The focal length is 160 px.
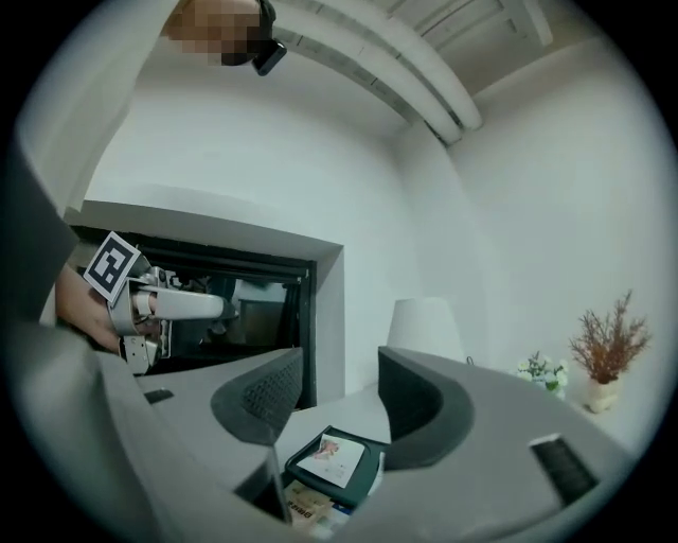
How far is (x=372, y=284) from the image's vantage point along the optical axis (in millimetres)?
696

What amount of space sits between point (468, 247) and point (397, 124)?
1.20 metres

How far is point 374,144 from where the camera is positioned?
108.0 centimetres

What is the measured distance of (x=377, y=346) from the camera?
2.088ft

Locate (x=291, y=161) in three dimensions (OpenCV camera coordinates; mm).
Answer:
(-222, -478, 623)

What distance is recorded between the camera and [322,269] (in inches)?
31.52

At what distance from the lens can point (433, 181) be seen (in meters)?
0.92

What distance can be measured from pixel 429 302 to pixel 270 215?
0.55m

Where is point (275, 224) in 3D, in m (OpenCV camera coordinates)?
(-0.228, -0.152, 0.523)

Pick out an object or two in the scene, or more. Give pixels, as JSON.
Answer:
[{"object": "brown packet", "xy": [301, 507]}, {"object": "white packet", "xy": [326, 458]}]

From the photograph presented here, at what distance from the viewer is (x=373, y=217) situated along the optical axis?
2.662 feet

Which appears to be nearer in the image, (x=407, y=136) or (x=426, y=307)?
(x=426, y=307)

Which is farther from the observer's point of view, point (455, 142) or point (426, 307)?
point (455, 142)

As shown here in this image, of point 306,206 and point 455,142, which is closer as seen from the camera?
point 306,206

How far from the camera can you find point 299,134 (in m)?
0.69

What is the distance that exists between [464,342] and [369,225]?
0.79 meters

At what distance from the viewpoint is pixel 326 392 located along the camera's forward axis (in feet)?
2.04

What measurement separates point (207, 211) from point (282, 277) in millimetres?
454
